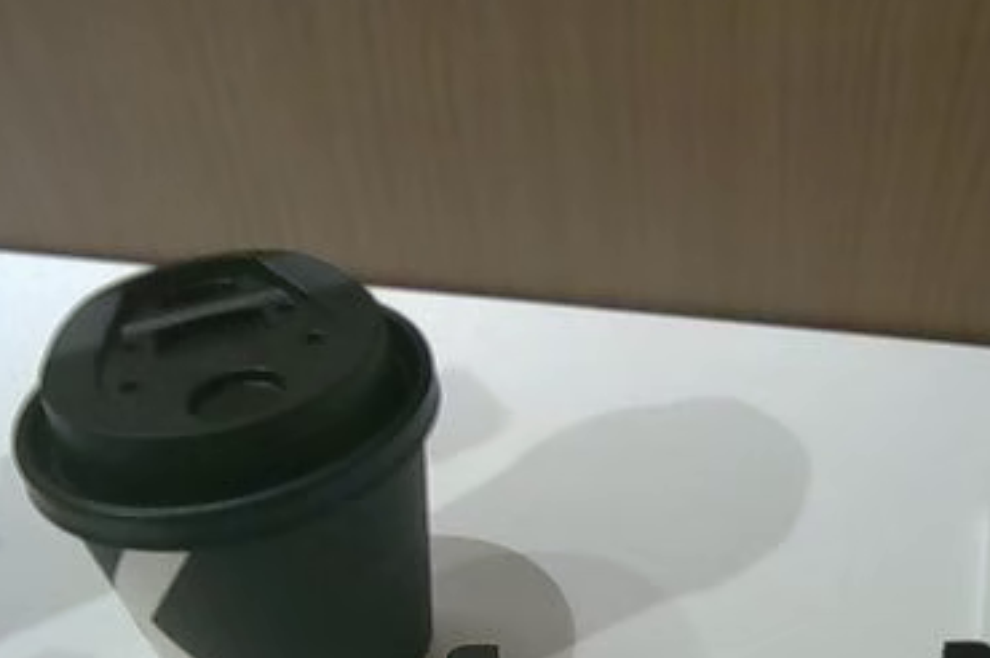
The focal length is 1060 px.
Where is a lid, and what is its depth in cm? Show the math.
Location: (231, 391)
Endpoints: (18, 434), (428, 358)
Apparent span = √((428 − 18)² + (434 − 358)²) = 417 px
Actual span ≈ 8.8 cm
Depth = focal length × actual span / apparent span = 1060 × 8.8 / 417 = 22.4 cm
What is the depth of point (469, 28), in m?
0.391
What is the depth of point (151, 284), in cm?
24.5
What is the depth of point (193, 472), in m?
0.206
